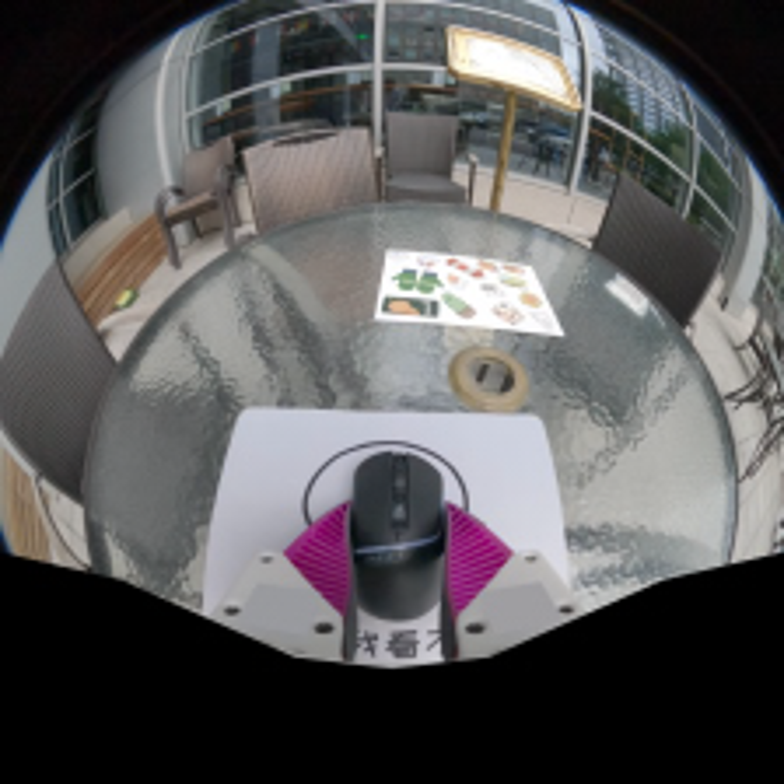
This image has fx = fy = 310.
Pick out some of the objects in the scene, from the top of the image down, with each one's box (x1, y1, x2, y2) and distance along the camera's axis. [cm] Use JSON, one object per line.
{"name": "brown wicker chair", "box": [385, 112, 476, 203], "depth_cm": 170.1}
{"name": "brown wicker chair", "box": [242, 130, 378, 234], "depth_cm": 89.8}
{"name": "brown wicker chair", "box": [154, 136, 238, 270], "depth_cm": 170.6}
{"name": "printed paper sheet", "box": [374, 248, 564, 336], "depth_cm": 35.1}
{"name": "beige round umbrella cap", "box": [448, 346, 528, 413], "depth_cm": 27.5}
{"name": "white mouse pad", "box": [203, 410, 570, 665], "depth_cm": 22.4}

